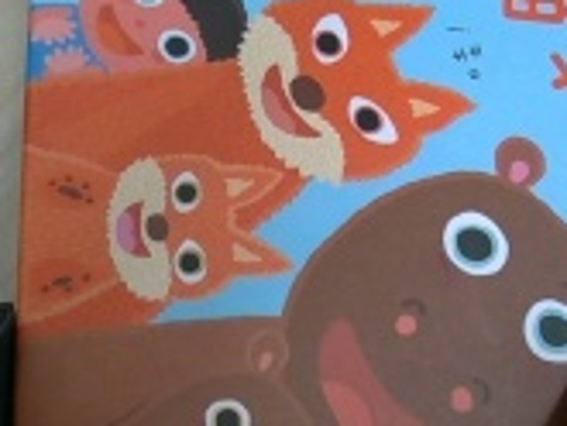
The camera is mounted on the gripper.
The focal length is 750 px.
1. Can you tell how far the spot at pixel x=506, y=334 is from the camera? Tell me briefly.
3.6 inches from the camera.
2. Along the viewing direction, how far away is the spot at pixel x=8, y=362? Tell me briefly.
It's 3.2 inches away.
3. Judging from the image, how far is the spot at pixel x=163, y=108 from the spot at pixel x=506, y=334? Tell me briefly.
It comes to 2.0 inches.
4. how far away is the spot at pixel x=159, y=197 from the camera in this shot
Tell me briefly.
Roughly 3.5 inches.
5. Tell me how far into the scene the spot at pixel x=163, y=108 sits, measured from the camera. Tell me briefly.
Depth: 3.6 inches.
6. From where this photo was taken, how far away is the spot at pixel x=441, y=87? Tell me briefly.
Estimated at 4.0 inches.
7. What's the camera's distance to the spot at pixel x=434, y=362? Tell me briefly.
Somewhere near 3.5 inches.
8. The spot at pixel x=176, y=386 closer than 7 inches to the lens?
Yes.
